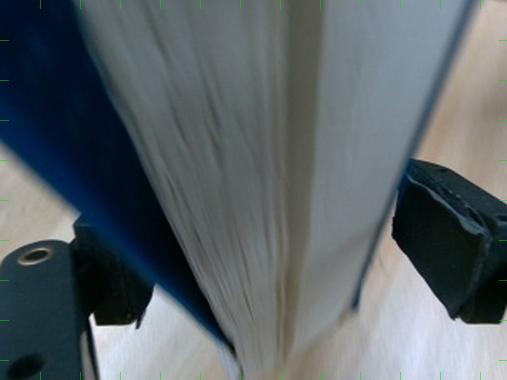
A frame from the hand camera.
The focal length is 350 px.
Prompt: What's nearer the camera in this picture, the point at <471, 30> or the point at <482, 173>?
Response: That would be the point at <482, 173>.

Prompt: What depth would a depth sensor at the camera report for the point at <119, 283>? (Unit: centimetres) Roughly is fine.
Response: The camera is 8cm from the point at <119, 283>.

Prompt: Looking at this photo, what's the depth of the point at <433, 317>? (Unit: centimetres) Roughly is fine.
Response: Somewhere near 15cm.

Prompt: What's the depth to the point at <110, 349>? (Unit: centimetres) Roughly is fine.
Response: Roughly 15cm.

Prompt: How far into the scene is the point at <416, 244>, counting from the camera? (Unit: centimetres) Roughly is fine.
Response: Close to 9cm.

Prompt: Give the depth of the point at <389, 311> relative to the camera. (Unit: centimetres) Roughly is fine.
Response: About 15cm from the camera.

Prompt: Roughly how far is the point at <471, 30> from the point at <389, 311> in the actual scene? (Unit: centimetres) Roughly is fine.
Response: Roughly 29cm in a straight line.

